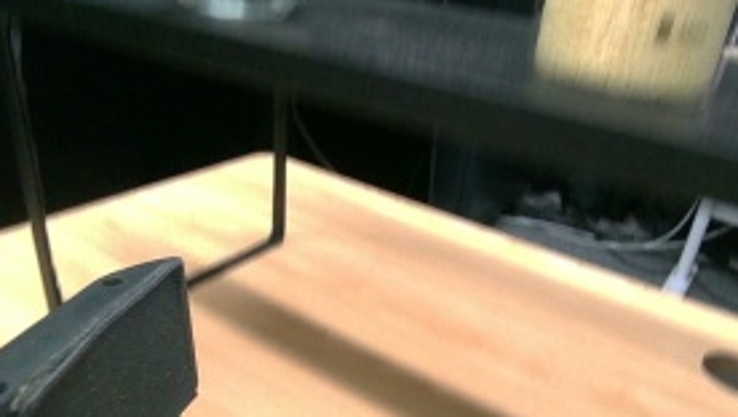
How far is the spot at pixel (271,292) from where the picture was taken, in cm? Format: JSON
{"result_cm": 44.9}
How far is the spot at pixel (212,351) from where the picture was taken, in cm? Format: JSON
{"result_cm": 38.3}
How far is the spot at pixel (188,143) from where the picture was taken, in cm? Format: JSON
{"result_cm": 140.7}
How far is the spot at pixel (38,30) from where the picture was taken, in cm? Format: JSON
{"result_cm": 109.3}
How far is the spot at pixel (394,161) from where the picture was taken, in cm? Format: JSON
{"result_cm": 159.9}
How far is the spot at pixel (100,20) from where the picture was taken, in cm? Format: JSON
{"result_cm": 24.9}
